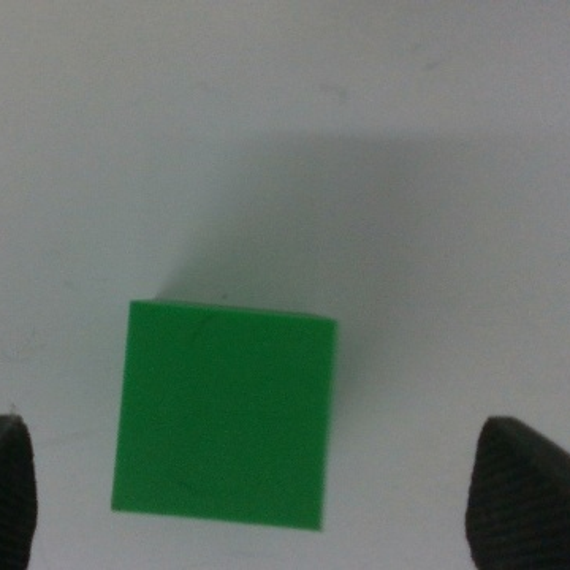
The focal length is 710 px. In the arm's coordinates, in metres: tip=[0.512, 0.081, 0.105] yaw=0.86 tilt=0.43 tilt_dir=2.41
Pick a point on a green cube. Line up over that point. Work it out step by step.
Green cube: pixel (224, 414)
Spot straight below the gripper: (235, 445)
Error right in the image ≈ -0.003 m
Error up in the image ≈ 0.007 m
Image right, in the arm's axes = (cos(yaw), sin(yaw)) = (cos(0.86), sin(0.86)) = (0.652, 0.758)
Image up, in the arm's axes = (-sin(yaw), cos(yaw)) = (-0.758, 0.652)
Move = error right × image right + error up × image up = -0.003 × (0.652, 0.758) + 0.007 × (-0.758, 0.652) = (-0.007, 0.002) m
New position = tip + move = (0.512, 0.081) + (-0.007, 0.002) = (0.505, 0.083) m
Distance to move = √((-0.007)² + 0.002²) = 0.007 m
Lined up before moving (within 0.02 m)? 0.007 < 0.02, so yes
